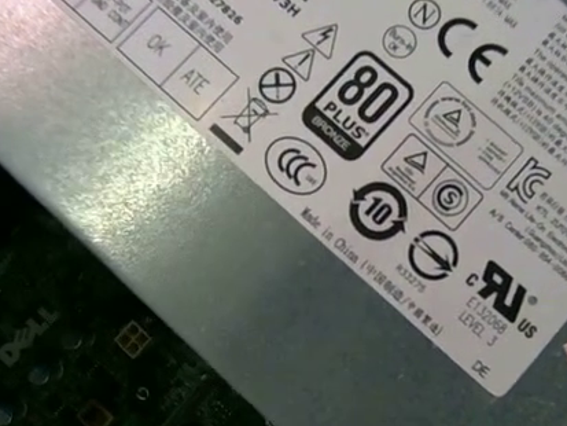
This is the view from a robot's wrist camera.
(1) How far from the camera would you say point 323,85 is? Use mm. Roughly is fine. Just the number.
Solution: 66
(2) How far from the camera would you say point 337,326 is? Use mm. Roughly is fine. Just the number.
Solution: 62
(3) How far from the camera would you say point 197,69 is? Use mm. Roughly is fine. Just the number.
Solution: 68
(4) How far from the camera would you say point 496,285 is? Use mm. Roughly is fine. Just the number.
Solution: 61
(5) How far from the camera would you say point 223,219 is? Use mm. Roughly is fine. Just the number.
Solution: 65
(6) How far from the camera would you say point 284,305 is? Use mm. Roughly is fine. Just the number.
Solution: 63
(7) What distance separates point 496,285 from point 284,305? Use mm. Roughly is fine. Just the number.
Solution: 25
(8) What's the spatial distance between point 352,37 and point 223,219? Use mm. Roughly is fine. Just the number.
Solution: 27
